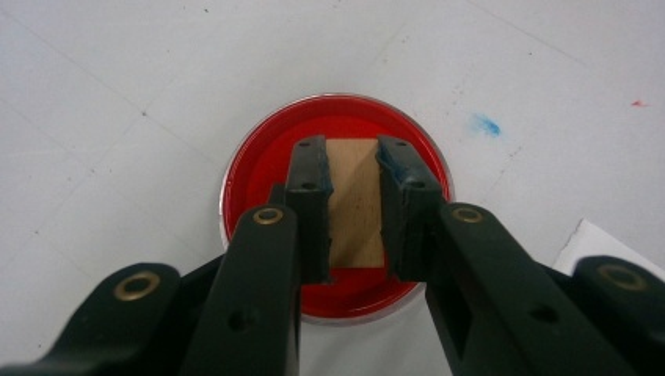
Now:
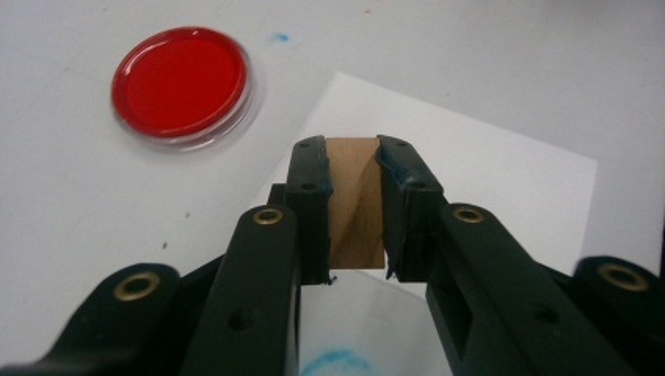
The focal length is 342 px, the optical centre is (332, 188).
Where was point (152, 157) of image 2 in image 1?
hidden
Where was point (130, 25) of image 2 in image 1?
[245, 50]
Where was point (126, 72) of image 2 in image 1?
[247, 167]
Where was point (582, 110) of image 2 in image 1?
out of view
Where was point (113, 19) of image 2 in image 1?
[218, 32]
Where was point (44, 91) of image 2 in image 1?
[110, 148]
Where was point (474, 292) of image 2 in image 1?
on the gripper
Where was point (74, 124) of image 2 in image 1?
[153, 221]
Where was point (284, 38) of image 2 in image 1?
[494, 129]
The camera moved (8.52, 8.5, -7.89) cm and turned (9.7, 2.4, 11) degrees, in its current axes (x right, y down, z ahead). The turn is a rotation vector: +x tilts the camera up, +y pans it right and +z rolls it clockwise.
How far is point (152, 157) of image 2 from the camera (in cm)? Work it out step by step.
In image 1: hidden, so can't triangulate
Depth ≈ 18.9 cm
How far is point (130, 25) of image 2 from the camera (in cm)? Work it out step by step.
In image 1: (245, 50)
Lens distortion: small
With the camera's turn undone = (245, 50) rotated by (-9.7, -2.4, -11) degrees = (216, 131)
Disparity in y = 131 - 25 = 106 px
Pixels from centre = 131 - 188 = -57 px
Depth = (focal length × move down - pixels from centre × move ahead) / disparity = (342 × 8.5 - (-57) × (-7.89)) / 106 = (2907 - 449.73) / 106 = 2457.27 / 106 = 23.2 cm
